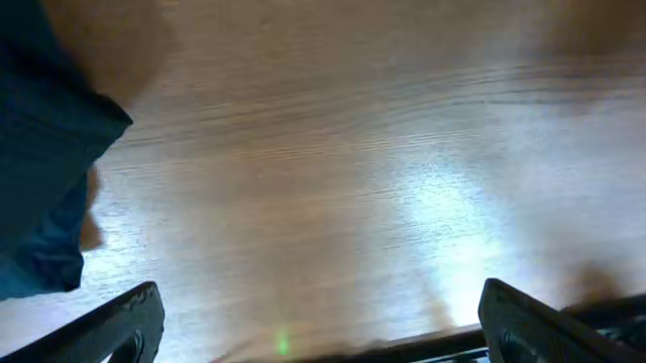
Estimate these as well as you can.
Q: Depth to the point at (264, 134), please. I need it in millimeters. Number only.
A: 247
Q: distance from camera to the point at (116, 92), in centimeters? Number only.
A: 21.6
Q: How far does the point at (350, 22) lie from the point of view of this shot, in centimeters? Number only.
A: 21.6
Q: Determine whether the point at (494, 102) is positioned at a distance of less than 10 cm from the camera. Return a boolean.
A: false
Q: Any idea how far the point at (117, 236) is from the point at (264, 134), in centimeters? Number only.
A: 15.4
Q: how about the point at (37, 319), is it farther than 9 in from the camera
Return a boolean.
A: true
